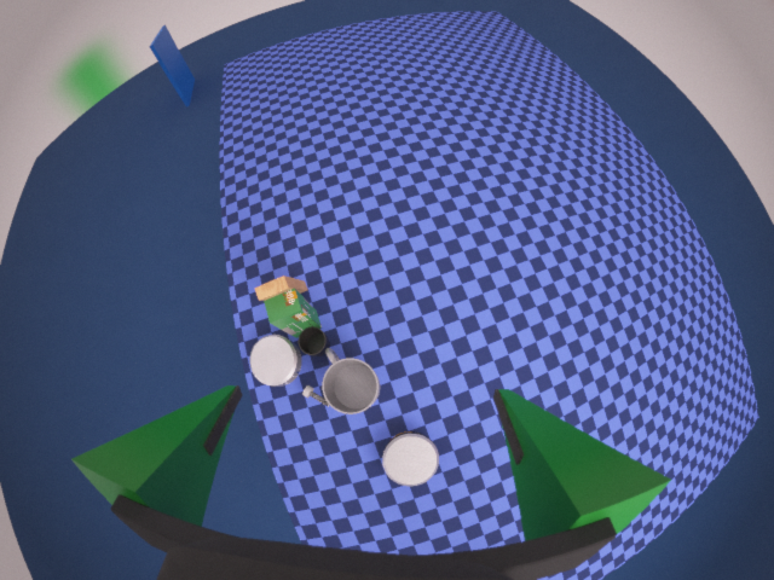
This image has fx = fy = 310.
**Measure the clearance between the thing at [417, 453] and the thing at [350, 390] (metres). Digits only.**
0.06

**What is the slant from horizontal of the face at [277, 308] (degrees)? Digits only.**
0

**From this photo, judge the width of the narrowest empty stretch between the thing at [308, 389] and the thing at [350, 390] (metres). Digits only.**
0.01

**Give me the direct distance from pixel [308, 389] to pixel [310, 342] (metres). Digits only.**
0.08

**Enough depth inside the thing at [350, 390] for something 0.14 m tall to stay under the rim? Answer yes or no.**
No

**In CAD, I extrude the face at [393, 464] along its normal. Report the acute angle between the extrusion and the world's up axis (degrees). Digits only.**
1

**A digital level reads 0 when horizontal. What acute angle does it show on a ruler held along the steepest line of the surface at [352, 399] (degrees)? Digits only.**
1

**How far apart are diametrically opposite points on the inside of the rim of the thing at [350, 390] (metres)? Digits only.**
0.08

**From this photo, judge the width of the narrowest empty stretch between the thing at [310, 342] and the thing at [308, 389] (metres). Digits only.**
0.05

